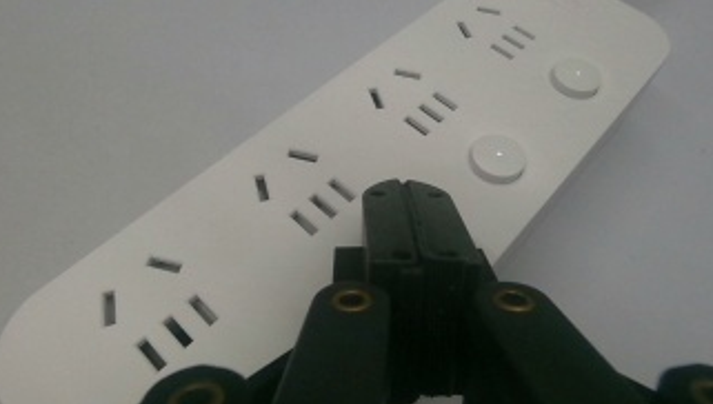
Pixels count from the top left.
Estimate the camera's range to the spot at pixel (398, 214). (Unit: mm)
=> 88 mm.
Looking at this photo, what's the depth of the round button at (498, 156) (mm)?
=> 126 mm.
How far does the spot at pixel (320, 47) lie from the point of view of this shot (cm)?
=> 19.2 cm.
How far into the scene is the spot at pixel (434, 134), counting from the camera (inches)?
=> 5.2 in.
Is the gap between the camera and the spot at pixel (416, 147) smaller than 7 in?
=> Yes.
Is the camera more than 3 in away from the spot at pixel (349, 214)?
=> Yes.
